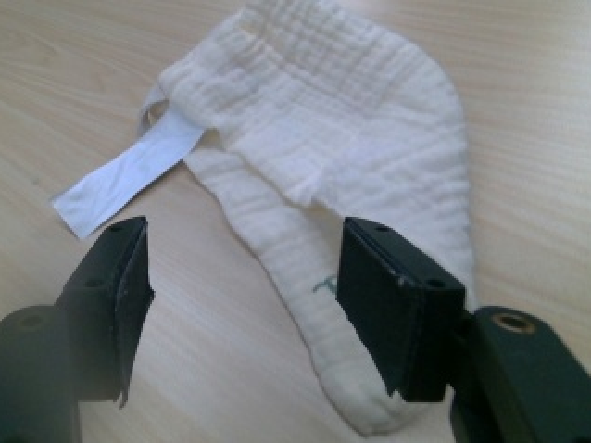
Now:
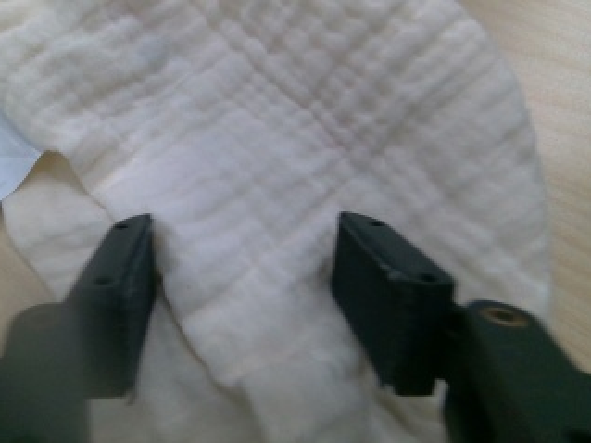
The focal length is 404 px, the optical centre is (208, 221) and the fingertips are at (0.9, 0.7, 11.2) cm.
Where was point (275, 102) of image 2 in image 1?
[318, 99]
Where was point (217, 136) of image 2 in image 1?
[289, 120]
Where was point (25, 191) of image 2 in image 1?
[195, 152]
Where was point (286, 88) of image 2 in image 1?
[323, 90]
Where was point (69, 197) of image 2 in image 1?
[217, 153]
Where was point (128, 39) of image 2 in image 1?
[240, 78]
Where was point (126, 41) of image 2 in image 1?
[239, 79]
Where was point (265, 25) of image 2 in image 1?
[309, 62]
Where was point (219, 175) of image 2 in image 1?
[293, 136]
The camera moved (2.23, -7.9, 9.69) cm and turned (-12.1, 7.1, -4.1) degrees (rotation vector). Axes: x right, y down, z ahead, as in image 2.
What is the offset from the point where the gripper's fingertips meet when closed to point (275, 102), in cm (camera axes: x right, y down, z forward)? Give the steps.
Match in image 1: (318, 99)
Lens distortion: small
With the camera's turn undone = (318, 99) rotated by (12.1, -7.1, 4.1) degrees = (285, 10)
Disparity in y = 10 − 102 = -92 px
Pixels from centre = 10 − 221 = -211 px
Depth = (focal length × move down − pixels from centre × move ahead) / disparity = (404 × (-7.9) − (-211) × 9.69) / (-92) = (-3191.6 − (-2044.59)) / (-92) = -1147.01 / (-92) = 12.5 cm
Right of the camera = (x − centre x) × depth / focal length = (275 − 208) × 12.5 / 404 = 2.1 cm
Down from the camera = (y − centre y) × depth / focal length = (102 − 221) × 12.5 / 404 = -3.7 cm
From the fingertips = (right, down, depth) − fingertips = (2.1, -3.7, 12.5) − (0.9, 0.7, 11.2) = (1.2, -4.4, 1.3) cm
Is that point where the fingertips would close? no
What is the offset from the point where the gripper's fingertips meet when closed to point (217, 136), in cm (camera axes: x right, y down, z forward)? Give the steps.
Match in image 1: (289, 120)
Lens distortion: small
With the camera's turn undone = (289, 120) rotated by (12.1, -7.1, 4.1) degrees = (253, 31)
Disparity in y = 31 − 136 = -105 px
Pixels from centre = 31 − 221 = -190 px
Depth = (focal length × move down − pixels from centre × move ahead) / disparity = (404 × (-7.9) − (-190) × 9.69) / (-105) = (-3191.6 − (-1841.1)) / (-105) = -1350.5 / (-105) = 12.9 cm
Right of the camera = (x − centre x) × depth / focal length = (217 − 208) × 12.9 / 404 = 0.3 cm
Down from the camera = (y − centre y) × depth / focal length = (136 − 221) × 12.9 / 404 = -2.7 cm
From the fingertips = (right, down, depth) − fingertips = (0.3, -2.7, 12.9) − (0.9, 0.7, 11.2) = (-0.6, -3.4, 1.7) cm
Is that point where the fingertips would close? no
